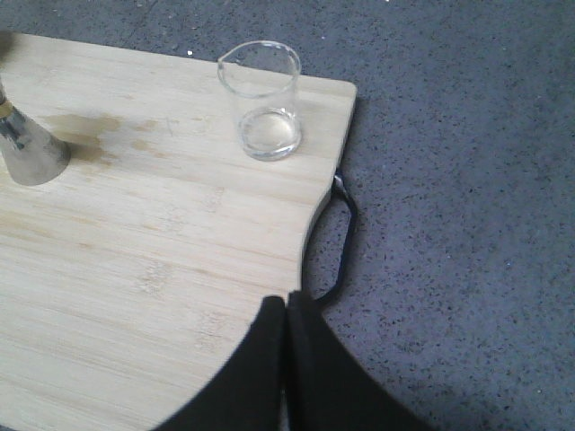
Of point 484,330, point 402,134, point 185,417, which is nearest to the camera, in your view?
point 185,417

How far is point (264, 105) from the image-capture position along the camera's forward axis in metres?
0.257

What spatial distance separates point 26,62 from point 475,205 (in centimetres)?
36.2

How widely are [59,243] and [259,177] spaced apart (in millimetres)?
126

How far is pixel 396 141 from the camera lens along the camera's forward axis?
322 mm

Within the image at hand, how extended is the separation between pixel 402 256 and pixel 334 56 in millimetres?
196

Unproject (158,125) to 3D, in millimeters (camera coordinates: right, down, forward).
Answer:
(-95, -58, 316)

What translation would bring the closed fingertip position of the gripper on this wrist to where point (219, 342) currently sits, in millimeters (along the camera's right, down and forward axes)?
(-37, 38, 110)

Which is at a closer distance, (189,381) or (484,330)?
(189,381)

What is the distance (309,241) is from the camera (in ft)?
0.914

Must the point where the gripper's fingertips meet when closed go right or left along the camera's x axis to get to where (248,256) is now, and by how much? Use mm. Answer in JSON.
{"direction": "left", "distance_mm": 25}

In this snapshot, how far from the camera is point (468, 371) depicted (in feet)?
0.760

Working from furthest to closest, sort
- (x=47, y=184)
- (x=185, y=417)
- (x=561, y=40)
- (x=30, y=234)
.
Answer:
(x=561, y=40)
(x=47, y=184)
(x=30, y=234)
(x=185, y=417)

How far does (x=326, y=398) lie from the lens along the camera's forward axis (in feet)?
0.228

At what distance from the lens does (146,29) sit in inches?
16.17

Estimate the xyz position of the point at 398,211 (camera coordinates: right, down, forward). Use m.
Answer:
(0.070, 0.004, 0.288)

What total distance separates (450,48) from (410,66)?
4.4 centimetres

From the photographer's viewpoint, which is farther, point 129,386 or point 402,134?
point 402,134

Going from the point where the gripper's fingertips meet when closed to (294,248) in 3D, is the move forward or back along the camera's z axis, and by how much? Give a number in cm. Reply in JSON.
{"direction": "forward", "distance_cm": 13.8}

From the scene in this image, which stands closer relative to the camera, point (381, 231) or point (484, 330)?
point (484, 330)

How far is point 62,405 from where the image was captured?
0.213 m

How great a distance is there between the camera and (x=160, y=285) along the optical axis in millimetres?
246

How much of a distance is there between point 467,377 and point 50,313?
8.80 inches

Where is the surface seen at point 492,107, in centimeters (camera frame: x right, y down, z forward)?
(15.4, -7.5, 33.8)

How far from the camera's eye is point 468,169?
30.5cm

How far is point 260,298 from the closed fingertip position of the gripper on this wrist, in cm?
12.5

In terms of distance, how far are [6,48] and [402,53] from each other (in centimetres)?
33.4
